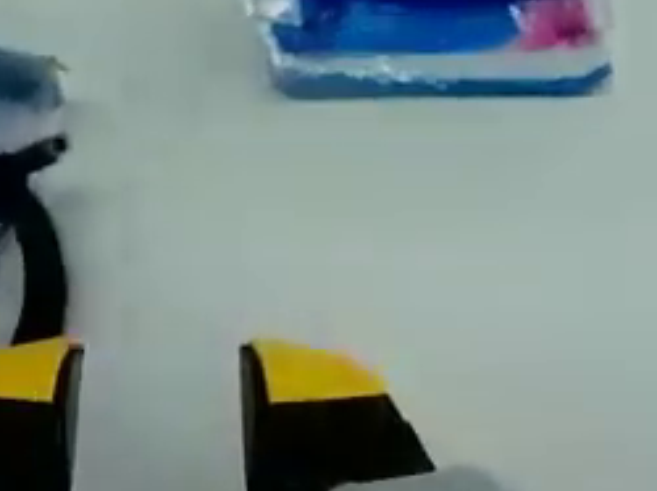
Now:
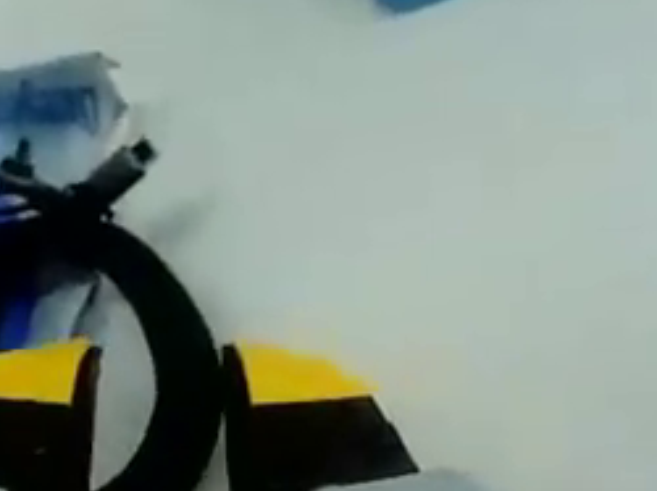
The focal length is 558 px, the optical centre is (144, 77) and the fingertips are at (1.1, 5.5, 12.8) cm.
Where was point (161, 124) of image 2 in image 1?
[83, 124]
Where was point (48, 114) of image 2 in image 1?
[6, 89]
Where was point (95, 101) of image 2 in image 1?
[41, 92]
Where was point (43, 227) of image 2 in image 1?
out of view
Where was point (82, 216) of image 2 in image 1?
[8, 177]
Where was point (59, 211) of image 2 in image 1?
out of view
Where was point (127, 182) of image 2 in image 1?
[44, 162]
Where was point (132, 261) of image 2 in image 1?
[34, 222]
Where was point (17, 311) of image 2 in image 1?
out of view
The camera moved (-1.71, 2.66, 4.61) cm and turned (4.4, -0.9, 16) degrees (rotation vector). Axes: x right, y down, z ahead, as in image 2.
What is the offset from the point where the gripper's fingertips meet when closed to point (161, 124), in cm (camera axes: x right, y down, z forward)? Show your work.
In image 1: (83, 124)
Lens distortion: small
With the camera's turn undone = (83, 124) rotated by (-4.4, 0.9, -16) degrees = (113, 181)
Disparity in y = 181 - 124 = 57 px
Pixels from centre = 181 - 77 = 104 px
Depth = (focal length * move down - pixels from centre * move ahead) / disparity = (558 * 2.66 - 104 * 4.61) / 57 = (1484.28 - 479.44) / 57 = 1004.84 / 57 = 17.6 cm
Right of the camera = (x - centre x) * depth / focal length = (161 - 144) * 17.6 / 558 = 0.5 cm
Down from the camera = (y - centre y) * depth / focal length = (124 - 77) * 17.6 / 558 = 1.5 cm
From the fingertips = (right, down, depth) - fingertips = (0.5, 1.5, 17.6) - (1.1, 5.5, 12.8) = (-0.6, -4.0, 4.8) cm
Between the fingers? no
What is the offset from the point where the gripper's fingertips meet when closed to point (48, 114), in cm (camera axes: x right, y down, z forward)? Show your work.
In image 1: (6, 89)
Lens distortion: small
With the camera's turn undone = (6, 89) rotated by (-4.4, 0.9, -16) degrees = (29, 168)
Disparity in y = 168 - 114 = 54 px
Pixels from centre = 168 - 77 = 91 px
Depth = (focal length * move down - pixels from centre * move ahead) / disparity = (558 * 2.66 - 91 * 4.61) / 54 = (1484.28 - 419.51) / 54 = 1064.77 / 54 = 19.7 cm
Right of the camera = (x - centre x) * depth / focal length = (48 - 144) * 19.7 / 558 = -3.4 cm
Down from the camera = (y - centre y) * depth / focal length = (114 - 77) * 19.7 / 558 = 1.3 cm
From the fingertips = (right, down, depth) - fingertips = (-3.4, 1.3, 19.7) - (1.1, 5.5, 12.8) = (-4.5, -4.2, 6.9) cm
Between the fingers? no
